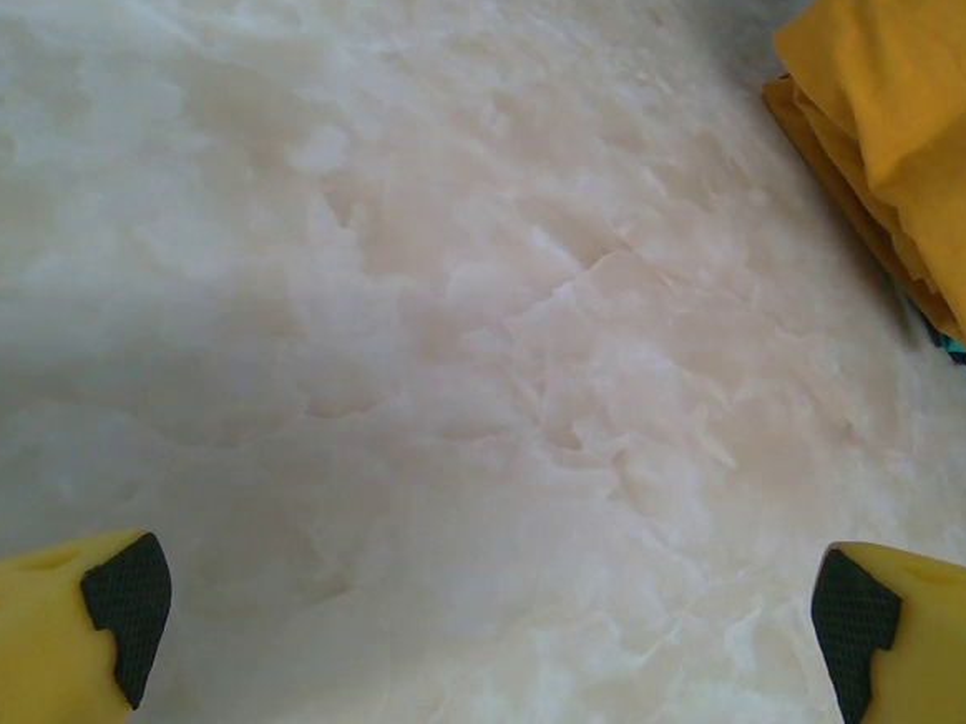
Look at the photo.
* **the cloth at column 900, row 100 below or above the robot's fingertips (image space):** above
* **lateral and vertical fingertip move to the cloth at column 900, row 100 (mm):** right: 204, up: 34
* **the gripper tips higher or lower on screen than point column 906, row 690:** higher
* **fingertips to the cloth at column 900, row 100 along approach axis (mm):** 271
